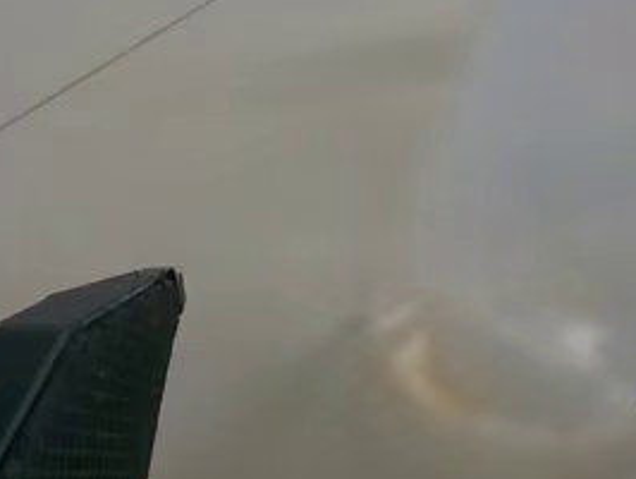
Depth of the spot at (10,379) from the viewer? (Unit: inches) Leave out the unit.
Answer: 2.8
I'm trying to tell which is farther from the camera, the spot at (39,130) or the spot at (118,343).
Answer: spot at (39,130)
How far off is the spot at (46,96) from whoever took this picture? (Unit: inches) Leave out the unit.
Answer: 16.1
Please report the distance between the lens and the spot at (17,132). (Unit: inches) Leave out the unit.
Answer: 15.0
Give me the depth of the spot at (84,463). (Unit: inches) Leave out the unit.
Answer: 3.0
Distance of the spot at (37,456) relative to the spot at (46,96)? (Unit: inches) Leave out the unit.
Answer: 14.2
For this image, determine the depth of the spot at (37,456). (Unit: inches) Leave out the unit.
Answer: 2.7
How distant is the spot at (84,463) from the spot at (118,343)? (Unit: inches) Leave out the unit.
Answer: 0.5
